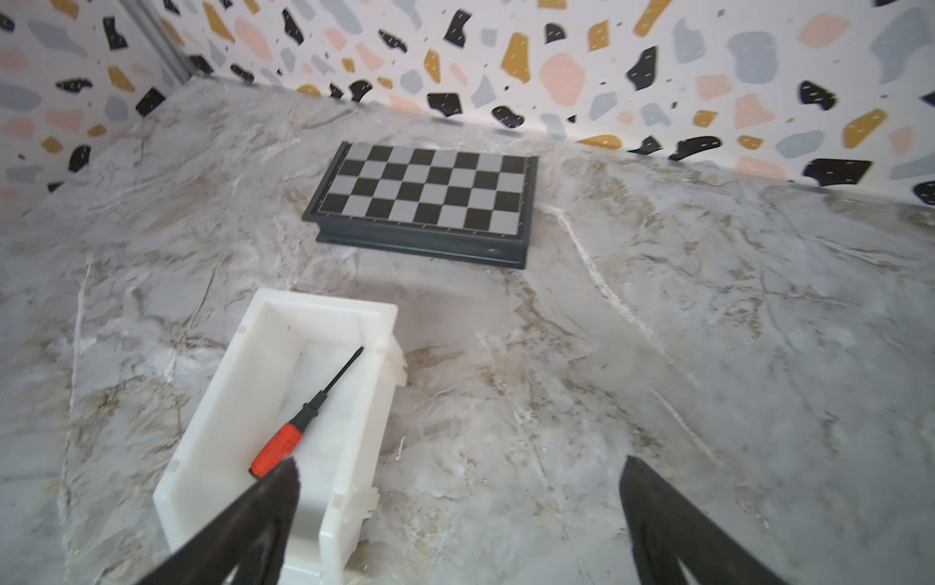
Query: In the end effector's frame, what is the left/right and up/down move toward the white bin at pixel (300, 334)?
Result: 148mm to the left, 87mm down
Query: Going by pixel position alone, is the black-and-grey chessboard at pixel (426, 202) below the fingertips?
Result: no
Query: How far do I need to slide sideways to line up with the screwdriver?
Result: 138mm to the left
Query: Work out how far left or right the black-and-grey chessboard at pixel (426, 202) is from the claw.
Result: 33mm to the left
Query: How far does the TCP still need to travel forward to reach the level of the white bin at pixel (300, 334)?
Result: 199mm
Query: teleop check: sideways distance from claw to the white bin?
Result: 148mm to the left
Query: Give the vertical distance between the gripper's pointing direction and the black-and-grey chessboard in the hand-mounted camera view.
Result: 7mm up
